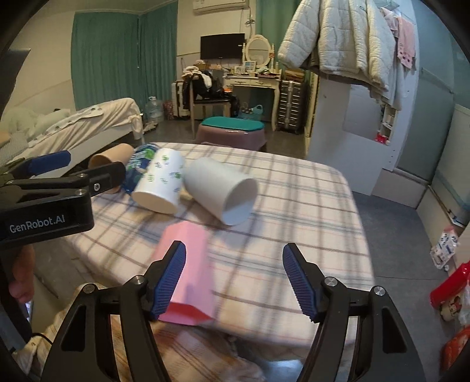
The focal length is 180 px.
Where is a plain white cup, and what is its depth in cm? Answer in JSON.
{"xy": [226, 191], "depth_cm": 21.2}
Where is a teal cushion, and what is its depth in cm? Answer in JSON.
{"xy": [224, 122], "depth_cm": 83.6}
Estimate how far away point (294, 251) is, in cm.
9.2
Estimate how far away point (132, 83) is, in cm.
264.5
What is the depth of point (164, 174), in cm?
22.7
